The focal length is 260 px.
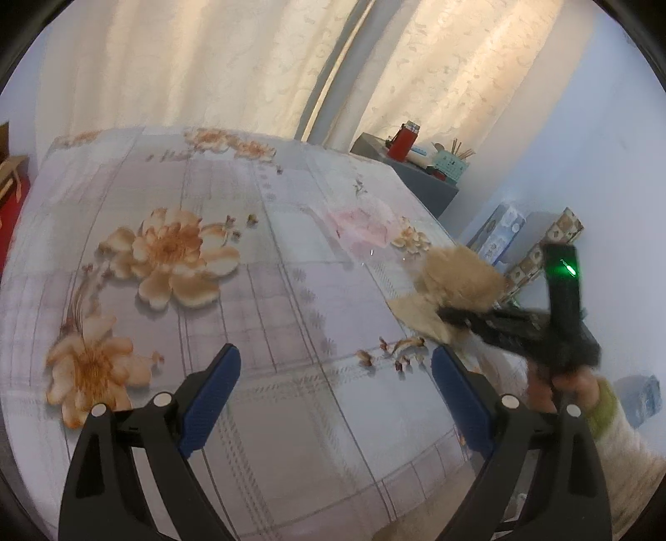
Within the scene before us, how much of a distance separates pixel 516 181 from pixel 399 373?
4.642 ft

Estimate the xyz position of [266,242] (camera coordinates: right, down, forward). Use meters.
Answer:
(-0.064, -0.036, 0.238)

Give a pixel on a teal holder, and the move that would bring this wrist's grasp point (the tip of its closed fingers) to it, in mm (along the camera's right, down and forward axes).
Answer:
[452,165], offset (593, -607, 960)

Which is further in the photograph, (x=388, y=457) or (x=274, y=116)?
(x=274, y=116)

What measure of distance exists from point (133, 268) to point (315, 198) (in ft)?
0.779

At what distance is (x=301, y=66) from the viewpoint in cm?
69.2

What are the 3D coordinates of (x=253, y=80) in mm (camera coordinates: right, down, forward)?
(-279, -693, 657)

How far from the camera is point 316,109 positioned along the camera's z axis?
2.816 ft

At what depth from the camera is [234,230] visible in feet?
0.758

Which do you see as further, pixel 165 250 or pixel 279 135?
pixel 279 135

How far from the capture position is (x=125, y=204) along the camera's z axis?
0.189 metres

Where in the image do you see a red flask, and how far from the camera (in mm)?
[404, 142], 914 mm

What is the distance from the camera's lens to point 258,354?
0.163m

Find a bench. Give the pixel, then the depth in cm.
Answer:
[291,416], 14.4 cm

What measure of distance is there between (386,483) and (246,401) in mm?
110

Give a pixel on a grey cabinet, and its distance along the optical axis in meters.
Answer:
(421, 179), 1.029 meters

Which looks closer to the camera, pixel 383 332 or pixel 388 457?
pixel 388 457

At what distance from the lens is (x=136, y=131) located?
0.281 metres

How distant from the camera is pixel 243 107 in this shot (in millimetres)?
725

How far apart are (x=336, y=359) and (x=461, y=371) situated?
0.376 feet

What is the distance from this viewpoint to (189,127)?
341 millimetres
